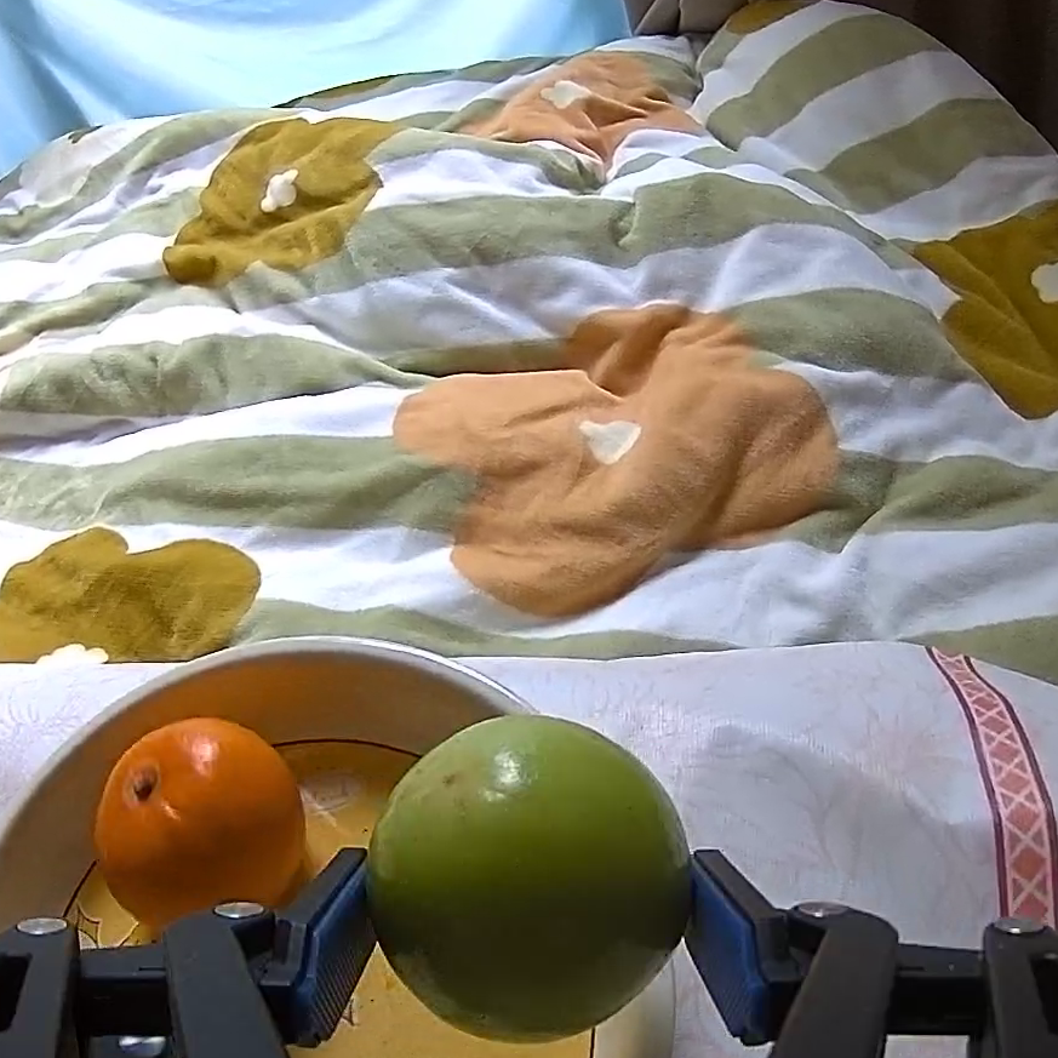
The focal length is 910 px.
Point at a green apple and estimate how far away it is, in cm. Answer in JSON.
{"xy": [529, 871], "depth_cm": 11.5}
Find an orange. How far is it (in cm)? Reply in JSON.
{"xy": [202, 825], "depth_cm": 20.7}
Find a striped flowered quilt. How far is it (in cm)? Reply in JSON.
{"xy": [512, 394], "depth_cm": 59.4}
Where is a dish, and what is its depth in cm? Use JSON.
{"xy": [73, 770], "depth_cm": 24.3}
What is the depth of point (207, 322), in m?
0.716
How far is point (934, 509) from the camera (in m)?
0.489
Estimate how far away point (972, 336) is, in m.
0.559
